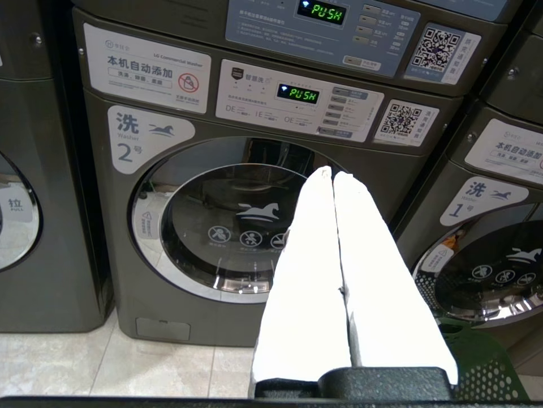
Would you say the surface at [440, 179] sits under 50 cm away from the camera? (Y/N)
Answer:
N
Work out which of the surface at [416, 96] and the surface at [145, 328] is closer to the camera. Tell me briefly.
Answer:
The surface at [416, 96] is nearer the lens.
Camera distance of the surface at [470, 334] in centimeters? Tell me briefly.
Answer:
About 112.9 cm from the camera.
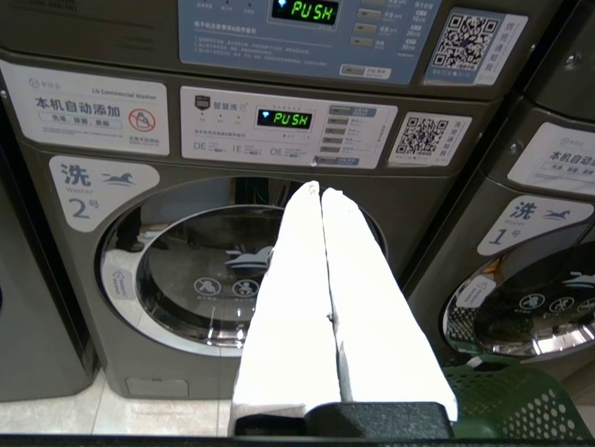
Would you say the surface at [537, 395] sits under 50 cm away from the camera? (Y/N)
Answer:
N
Work out which of the surface at [463, 298] and the surface at [127, 394] is closer to the camera. Tell me briefly.
Answer:
The surface at [463, 298] is nearer the lens.
Camera distance of the surface at [583, 248] in centimeters? Tell me briefly.
Answer:
About 79.8 cm from the camera.
